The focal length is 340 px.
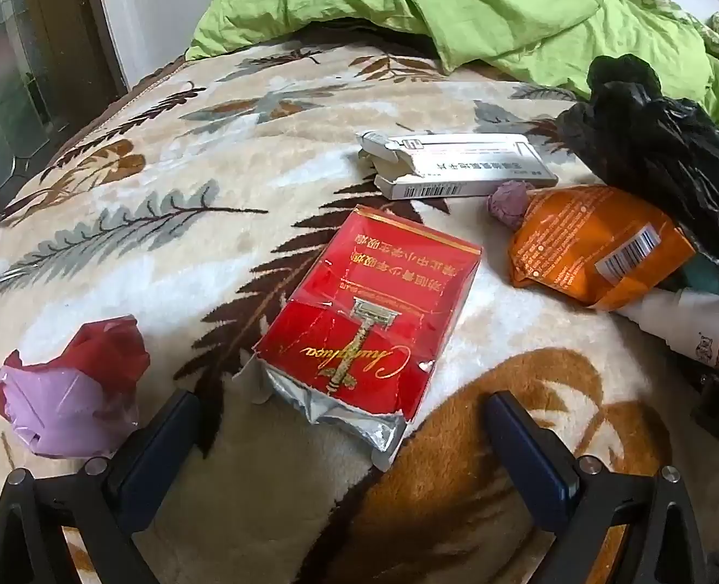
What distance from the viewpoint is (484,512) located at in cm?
8.0

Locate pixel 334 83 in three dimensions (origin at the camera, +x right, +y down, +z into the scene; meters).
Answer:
(-0.024, -0.220, 0.303)

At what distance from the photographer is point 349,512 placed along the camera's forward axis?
0.270ft

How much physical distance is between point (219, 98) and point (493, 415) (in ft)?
1.236

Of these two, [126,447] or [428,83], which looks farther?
[428,83]

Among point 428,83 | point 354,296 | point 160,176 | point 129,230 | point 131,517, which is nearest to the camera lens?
point 131,517

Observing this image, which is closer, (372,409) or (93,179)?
(372,409)

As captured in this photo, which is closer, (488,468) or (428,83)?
(488,468)

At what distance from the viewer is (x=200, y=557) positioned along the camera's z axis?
0.226 ft

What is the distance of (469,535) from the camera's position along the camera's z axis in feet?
0.249

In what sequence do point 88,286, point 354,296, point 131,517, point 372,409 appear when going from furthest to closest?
point 88,286
point 354,296
point 372,409
point 131,517

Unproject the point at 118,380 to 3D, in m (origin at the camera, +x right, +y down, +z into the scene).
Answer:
(-0.072, 0.027, 0.079)

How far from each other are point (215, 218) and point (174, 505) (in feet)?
0.461

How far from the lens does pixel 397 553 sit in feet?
0.242

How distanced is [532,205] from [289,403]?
0.124 meters

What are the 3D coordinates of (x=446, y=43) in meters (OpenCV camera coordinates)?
(0.111, -0.303, 0.316)

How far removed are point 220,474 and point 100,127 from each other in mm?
484

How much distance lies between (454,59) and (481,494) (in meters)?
0.440

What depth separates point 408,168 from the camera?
16.1 centimetres

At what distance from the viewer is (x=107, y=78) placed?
0.577 meters

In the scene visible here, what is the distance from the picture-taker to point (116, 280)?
0.456 feet

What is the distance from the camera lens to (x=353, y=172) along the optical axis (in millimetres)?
188

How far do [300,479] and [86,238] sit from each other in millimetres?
200
